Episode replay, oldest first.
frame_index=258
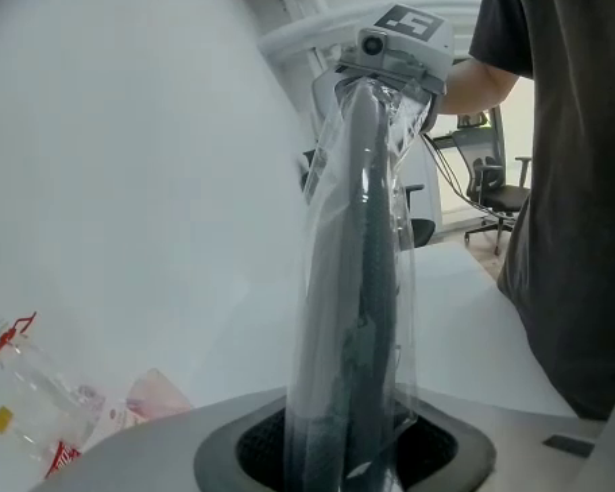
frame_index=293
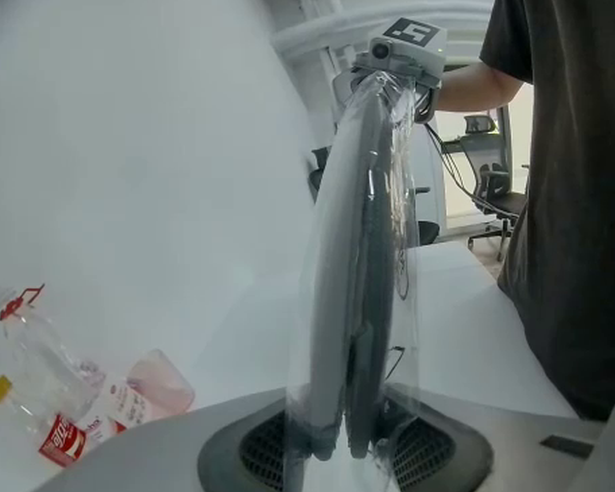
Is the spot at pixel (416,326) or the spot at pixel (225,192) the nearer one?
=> the spot at pixel (416,326)
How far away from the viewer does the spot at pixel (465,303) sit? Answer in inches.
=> Its depth is about 10.0 inches.
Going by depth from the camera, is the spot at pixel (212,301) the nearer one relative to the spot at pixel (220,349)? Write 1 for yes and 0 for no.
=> 0
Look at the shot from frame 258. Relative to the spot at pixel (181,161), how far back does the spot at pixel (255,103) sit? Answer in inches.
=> 21.2 inches.
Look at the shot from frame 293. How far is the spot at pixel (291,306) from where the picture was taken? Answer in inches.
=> The depth is 17.3 inches.
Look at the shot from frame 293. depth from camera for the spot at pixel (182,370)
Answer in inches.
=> The camera is 13.2 inches from the spot at pixel (182,370).
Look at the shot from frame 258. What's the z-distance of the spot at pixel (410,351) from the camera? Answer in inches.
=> Depth: 8.7 inches.
